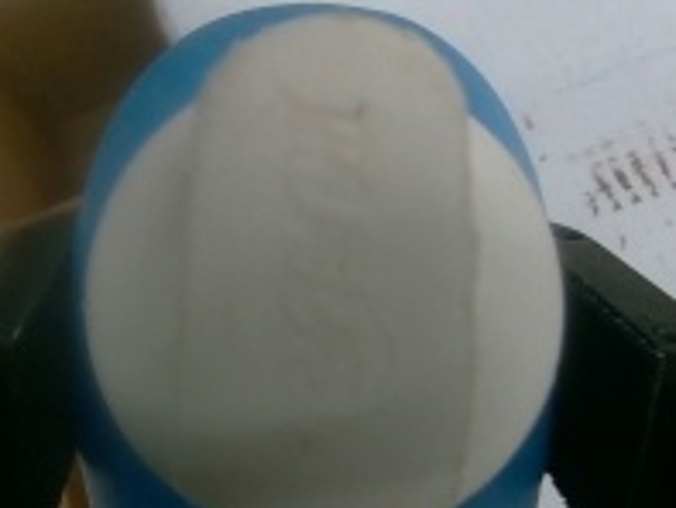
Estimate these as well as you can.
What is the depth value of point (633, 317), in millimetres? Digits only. 84
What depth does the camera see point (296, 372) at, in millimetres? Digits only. 65
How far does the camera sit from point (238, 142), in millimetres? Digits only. 65
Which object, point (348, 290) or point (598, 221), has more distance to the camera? point (598, 221)
